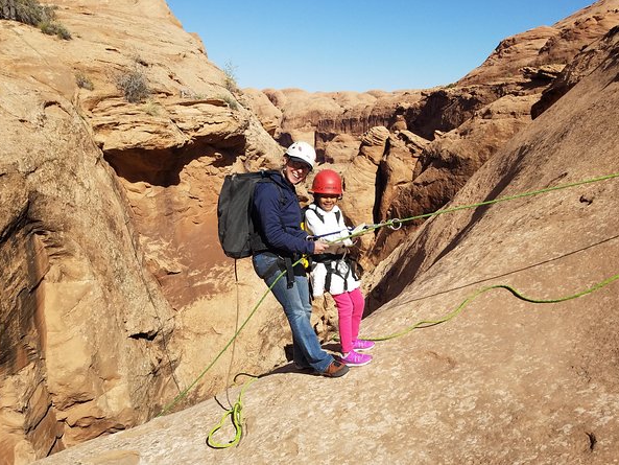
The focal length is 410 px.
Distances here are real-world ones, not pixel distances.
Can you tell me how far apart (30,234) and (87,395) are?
3.30 m

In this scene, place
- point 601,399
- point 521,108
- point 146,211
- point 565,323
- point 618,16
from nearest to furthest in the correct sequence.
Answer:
point 601,399 → point 565,323 → point 146,211 → point 521,108 → point 618,16

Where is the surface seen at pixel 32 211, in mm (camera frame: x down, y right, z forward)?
(-383, -5063, 7400)

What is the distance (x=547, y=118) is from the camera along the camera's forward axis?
31.5ft

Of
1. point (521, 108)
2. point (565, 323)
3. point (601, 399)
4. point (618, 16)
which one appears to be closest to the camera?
point (601, 399)

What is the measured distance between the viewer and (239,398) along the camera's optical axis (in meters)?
4.55

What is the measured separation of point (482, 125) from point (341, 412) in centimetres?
1499

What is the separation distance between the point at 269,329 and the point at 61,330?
6529 mm

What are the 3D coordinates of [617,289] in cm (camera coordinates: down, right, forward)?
(57, 308, 410)

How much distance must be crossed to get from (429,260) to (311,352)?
5.46m

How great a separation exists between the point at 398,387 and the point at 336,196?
204cm

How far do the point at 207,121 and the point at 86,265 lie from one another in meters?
6.28

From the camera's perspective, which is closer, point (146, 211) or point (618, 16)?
point (146, 211)

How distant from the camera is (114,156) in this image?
11.5 m

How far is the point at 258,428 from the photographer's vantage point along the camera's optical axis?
4194mm

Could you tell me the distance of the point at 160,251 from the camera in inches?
500

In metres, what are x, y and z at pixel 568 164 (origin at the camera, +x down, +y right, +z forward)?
(-1.10, 4.17, 6.60)

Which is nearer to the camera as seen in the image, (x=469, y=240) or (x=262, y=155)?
(x=469, y=240)

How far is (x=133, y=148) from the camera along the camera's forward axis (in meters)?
11.4

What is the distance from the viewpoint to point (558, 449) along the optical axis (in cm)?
298

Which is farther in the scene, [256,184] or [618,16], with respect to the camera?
[618,16]

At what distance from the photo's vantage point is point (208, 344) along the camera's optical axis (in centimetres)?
1234

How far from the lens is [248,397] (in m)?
4.73
